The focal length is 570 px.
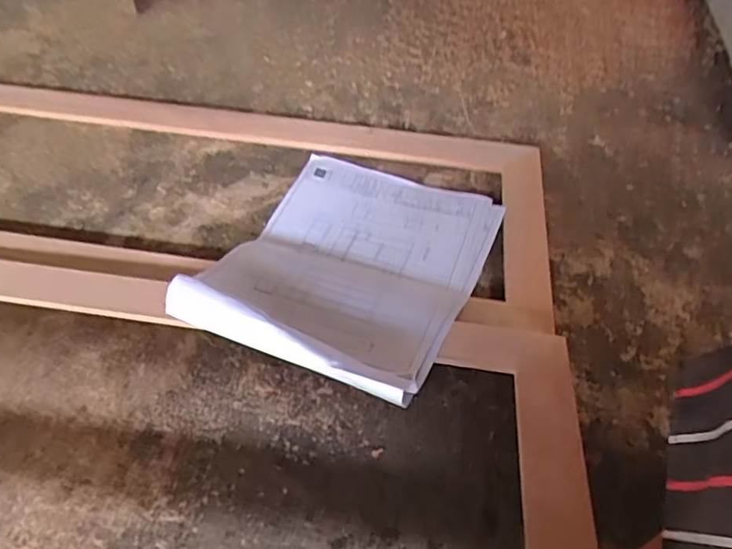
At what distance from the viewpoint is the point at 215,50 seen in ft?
3.763

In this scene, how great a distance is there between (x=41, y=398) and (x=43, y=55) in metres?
0.763

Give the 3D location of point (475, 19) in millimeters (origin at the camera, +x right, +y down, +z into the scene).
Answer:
(252, -590, 1335)

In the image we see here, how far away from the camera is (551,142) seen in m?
1.028

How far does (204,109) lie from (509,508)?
79.0 cm

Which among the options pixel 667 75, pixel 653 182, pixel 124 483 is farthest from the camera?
pixel 667 75

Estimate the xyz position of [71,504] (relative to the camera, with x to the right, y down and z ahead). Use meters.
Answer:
(-0.311, 0.242, 0.591)

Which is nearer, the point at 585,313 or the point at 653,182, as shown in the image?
the point at 585,313

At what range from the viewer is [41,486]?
60.1 cm

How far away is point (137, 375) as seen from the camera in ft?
2.270

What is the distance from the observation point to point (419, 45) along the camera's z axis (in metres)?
1.210

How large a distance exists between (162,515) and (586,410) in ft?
1.617

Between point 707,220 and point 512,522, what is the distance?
23.80 inches

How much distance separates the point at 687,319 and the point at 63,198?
91.6cm

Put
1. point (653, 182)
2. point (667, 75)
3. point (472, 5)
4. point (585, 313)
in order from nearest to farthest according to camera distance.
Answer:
point (585, 313), point (653, 182), point (667, 75), point (472, 5)

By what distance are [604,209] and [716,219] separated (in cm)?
17.1

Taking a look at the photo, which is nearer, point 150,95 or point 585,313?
point 585,313

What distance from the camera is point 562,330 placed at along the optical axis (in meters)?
0.771

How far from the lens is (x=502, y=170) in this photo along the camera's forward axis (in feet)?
3.223

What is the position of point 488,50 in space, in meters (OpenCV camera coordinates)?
(0.259, -0.475, 1.225)

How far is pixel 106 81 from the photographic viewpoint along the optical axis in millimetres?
1053

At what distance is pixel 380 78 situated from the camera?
111.2 centimetres

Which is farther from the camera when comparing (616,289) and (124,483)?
(616,289)
